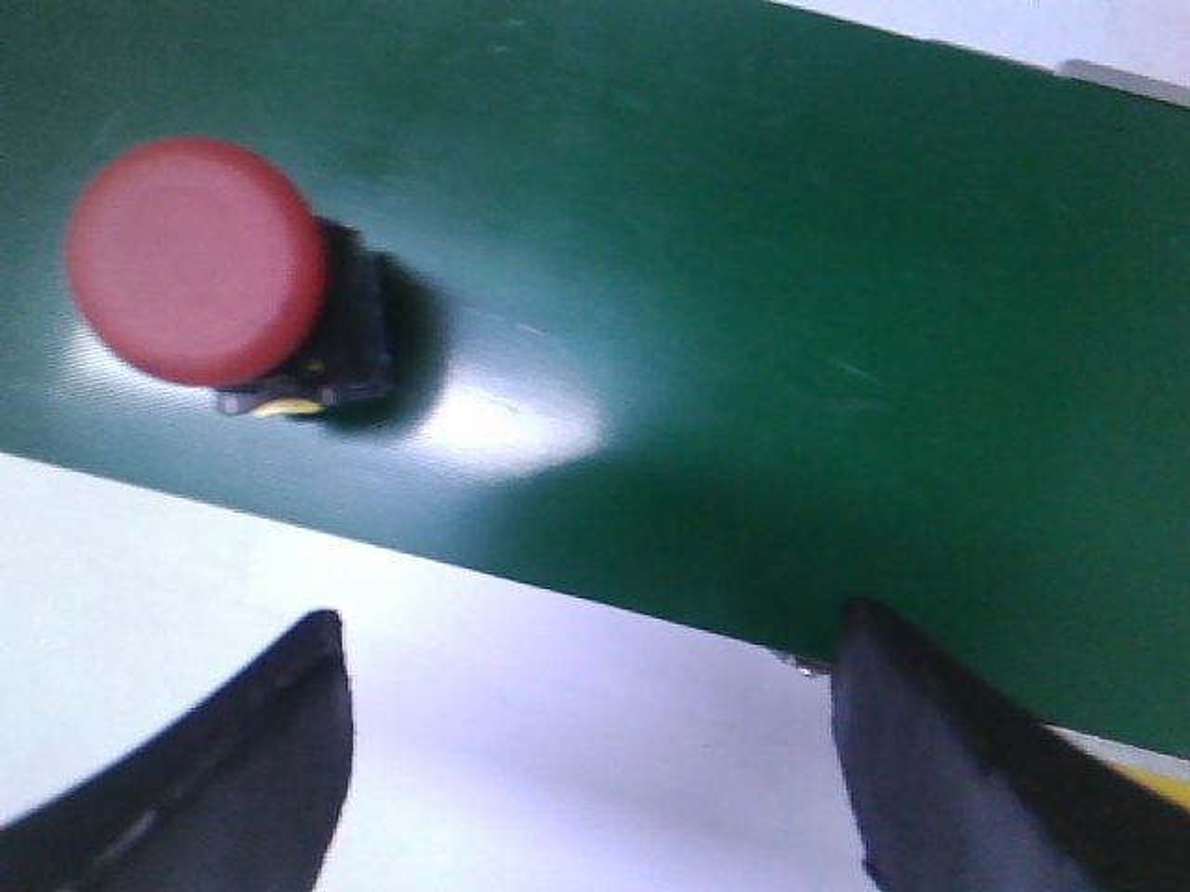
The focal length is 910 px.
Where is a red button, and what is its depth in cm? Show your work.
Location: (196, 264)
Endpoints: (118, 156), (274, 364)
Size in pixels = sqrt((274 - 118)**2 + (364 - 156)**2) = 260 px
Real size ~ 3.7 cm
Distance = focal length * real size / size in pixels = 910 * 3.7 / 260 = 12.9 cm
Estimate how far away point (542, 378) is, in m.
0.21
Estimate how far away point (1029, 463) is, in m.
0.21
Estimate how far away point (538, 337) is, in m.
0.21
